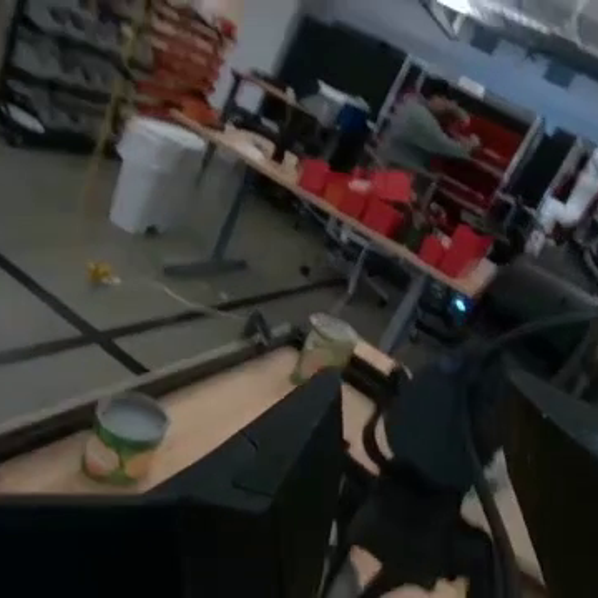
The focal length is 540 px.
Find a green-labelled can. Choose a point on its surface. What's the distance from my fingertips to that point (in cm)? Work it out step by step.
Where the fingertips would meet: at (430, 398), depth ≈ 11.0 cm
Green-labelled can: at (132, 416), depth ≈ 50.2 cm
Ahead = object depth - fingertip depth = 50.2 - 11.0 = 39.2 cm
Right of the fingertips ≈ -24.3 cm
Down from the fingertips ≈ 8.6 cm
Total distance = sqrt(ahead^2 + right^2 + down^2) = sqrt(39.2^2 + (-24.3)^2 + 8.6^2) = 46.9 cm
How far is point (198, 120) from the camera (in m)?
2.88
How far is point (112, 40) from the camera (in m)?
3.76
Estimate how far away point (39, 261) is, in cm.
248.0
